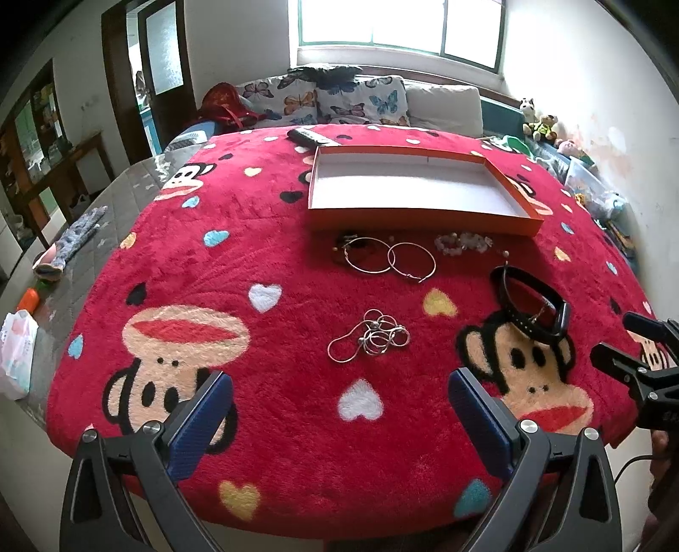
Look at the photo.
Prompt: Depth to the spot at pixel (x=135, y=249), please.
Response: Approximately 10.3 inches.

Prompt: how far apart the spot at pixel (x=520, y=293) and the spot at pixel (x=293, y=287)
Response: Approximately 8.8 inches.

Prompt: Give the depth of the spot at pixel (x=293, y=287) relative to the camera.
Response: Approximately 8.9 inches.

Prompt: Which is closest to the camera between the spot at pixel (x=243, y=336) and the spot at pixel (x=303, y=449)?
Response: The spot at pixel (x=303, y=449).

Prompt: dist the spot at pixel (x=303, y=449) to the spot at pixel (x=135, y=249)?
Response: Approximately 12.4 inches.

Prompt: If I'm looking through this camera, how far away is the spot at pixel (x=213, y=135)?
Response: Approximately 45.6 inches.

